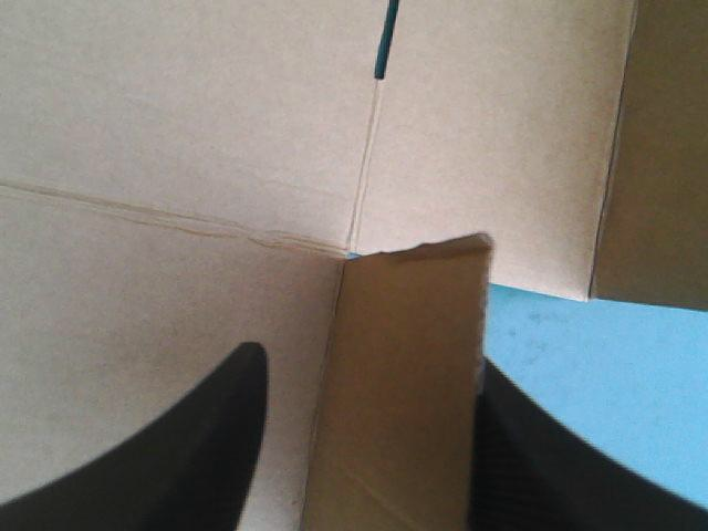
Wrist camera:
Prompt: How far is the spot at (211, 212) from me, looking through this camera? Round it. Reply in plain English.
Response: Roughly 0.17 meters.

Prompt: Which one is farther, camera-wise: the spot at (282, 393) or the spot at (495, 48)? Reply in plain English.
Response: That's the spot at (495, 48).

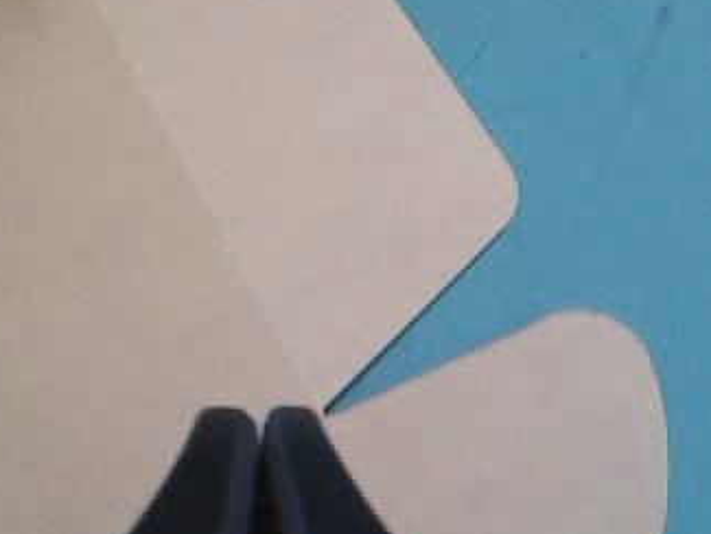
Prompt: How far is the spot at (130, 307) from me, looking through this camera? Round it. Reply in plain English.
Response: Roughly 0.32 meters.

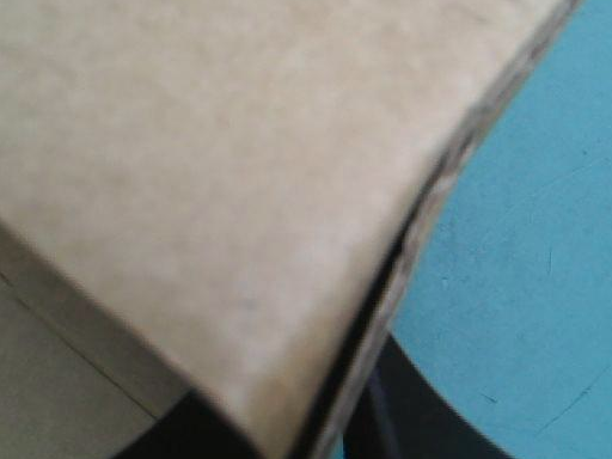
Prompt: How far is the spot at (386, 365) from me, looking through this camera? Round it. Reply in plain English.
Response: Roughly 0.10 meters.

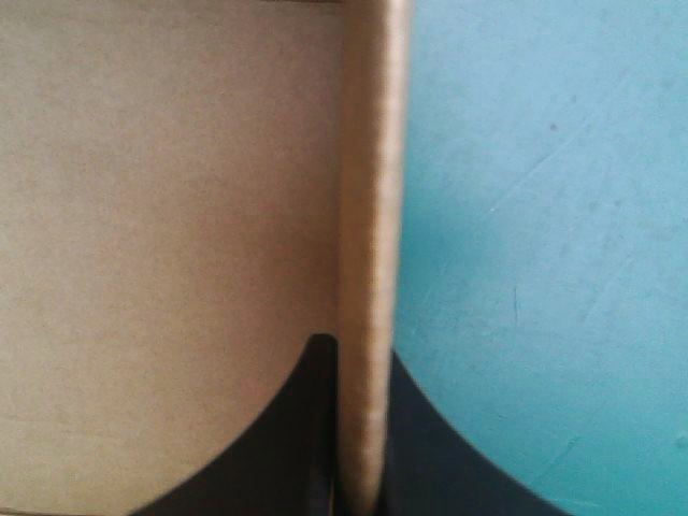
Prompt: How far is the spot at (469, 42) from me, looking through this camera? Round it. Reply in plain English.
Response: Roughly 0.15 meters.

